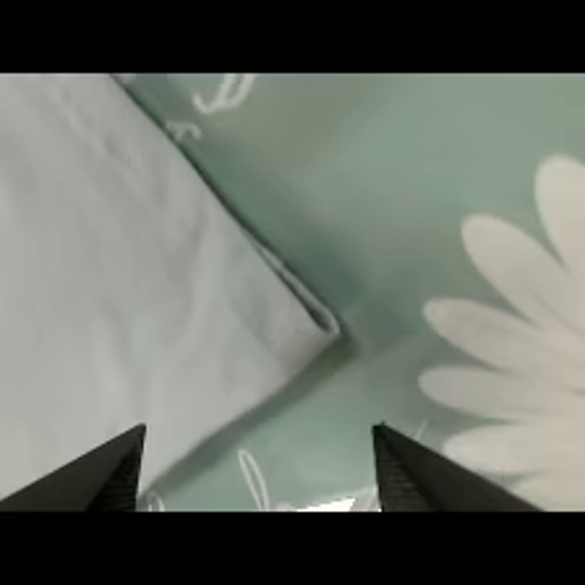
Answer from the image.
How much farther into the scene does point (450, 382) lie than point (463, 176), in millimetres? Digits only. 28
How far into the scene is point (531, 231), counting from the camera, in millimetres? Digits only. 139
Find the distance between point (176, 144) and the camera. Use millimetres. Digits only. 179
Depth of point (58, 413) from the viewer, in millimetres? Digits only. 290
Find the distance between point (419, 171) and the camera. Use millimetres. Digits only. 146
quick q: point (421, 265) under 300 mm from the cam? Yes.
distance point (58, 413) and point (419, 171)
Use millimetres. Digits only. 213
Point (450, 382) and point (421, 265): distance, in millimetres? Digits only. 36
